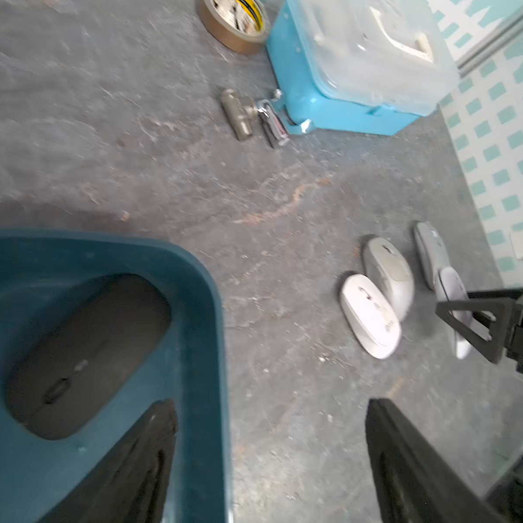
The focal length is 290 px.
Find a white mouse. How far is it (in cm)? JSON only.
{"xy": [368, 311], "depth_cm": 34.5}
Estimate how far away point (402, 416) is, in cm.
8.3
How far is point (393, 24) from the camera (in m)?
0.371
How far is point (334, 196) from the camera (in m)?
0.413
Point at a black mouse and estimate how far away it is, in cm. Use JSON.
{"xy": [83, 360], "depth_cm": 19.4}
